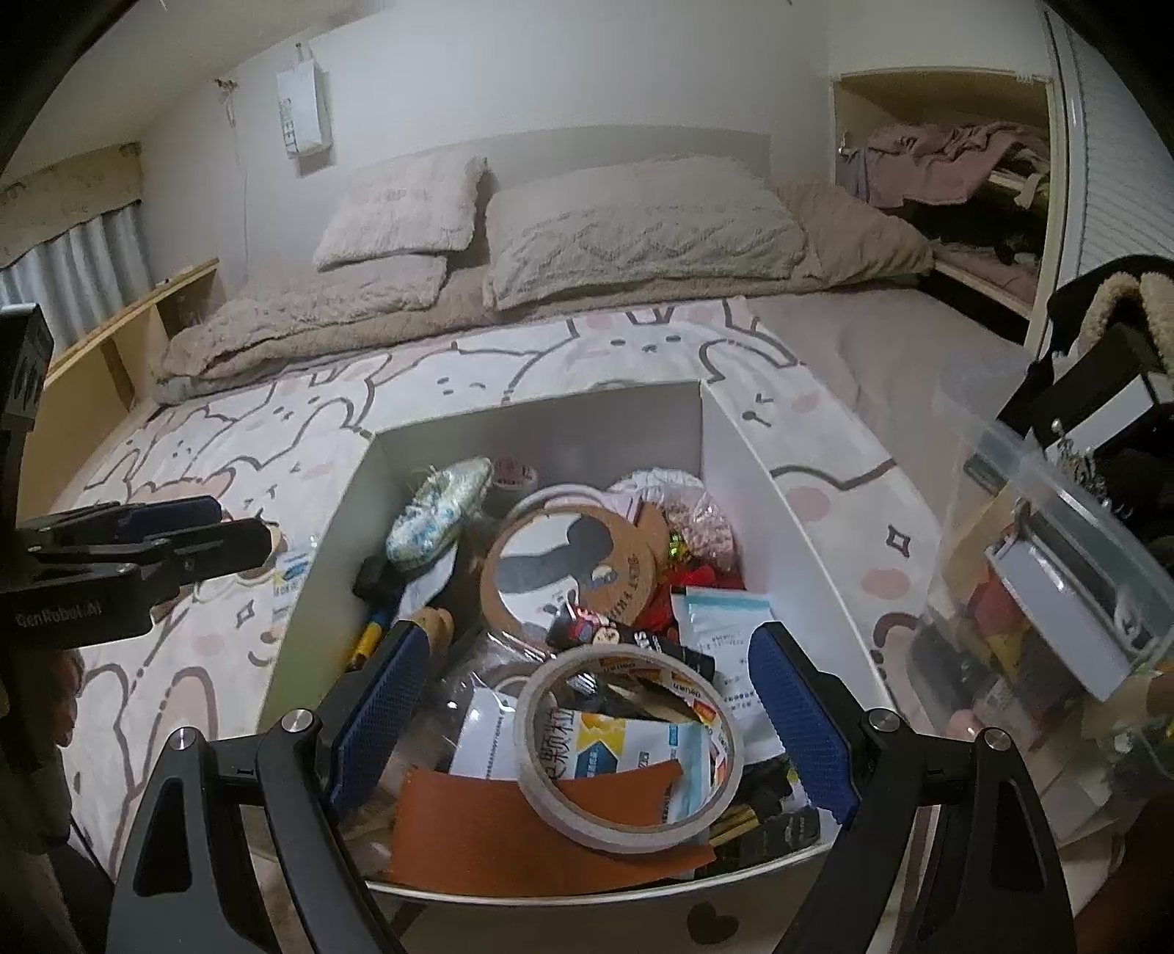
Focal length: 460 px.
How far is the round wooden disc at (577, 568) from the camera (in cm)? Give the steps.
Actual size ≈ 9.7 cm
Endpoints: (480, 594), (650, 549)
Size in the image = √((650 - 480)² + (594 - 549)²) = 176 px
Depth = focal length · actual size / size in the image = 460 · 9.7 / 176 = 25.4 cm
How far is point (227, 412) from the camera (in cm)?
68.3
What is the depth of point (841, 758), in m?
0.059
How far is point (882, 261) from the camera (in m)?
0.733
